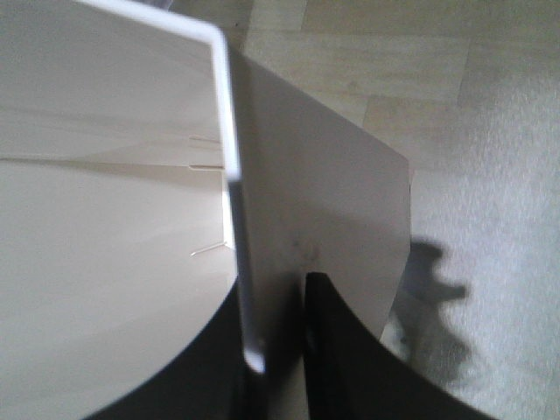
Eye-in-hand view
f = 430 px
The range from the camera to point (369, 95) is 81.0 cm.
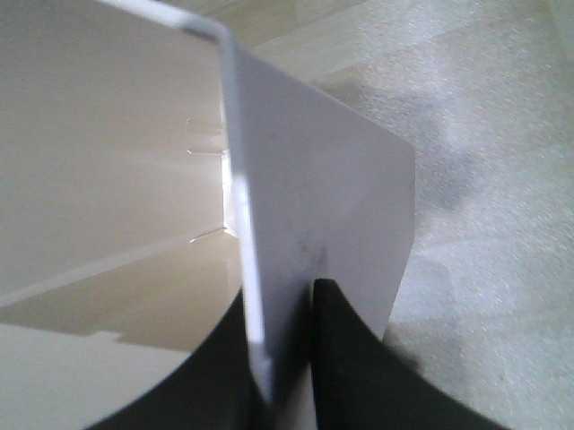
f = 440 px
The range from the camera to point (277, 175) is 9.5 cm.
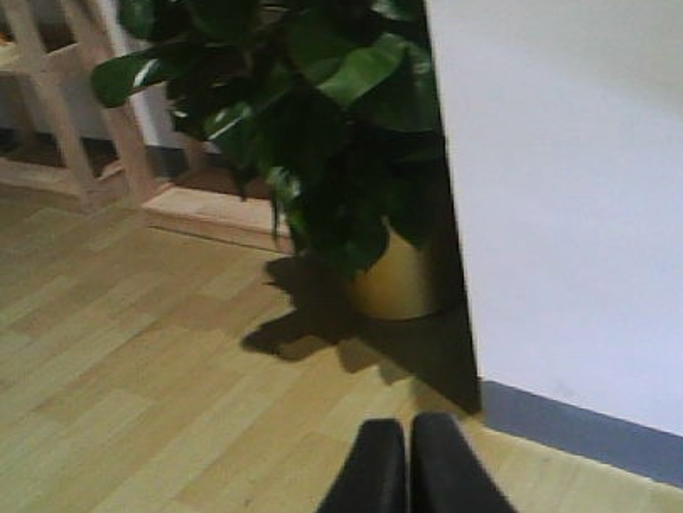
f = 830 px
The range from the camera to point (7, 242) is 268.8 cm.
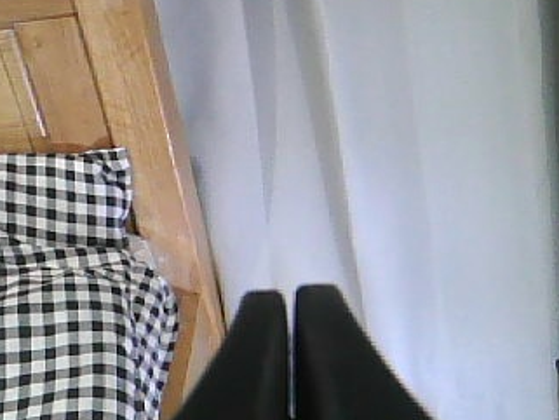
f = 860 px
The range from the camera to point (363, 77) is 91.6 cm.
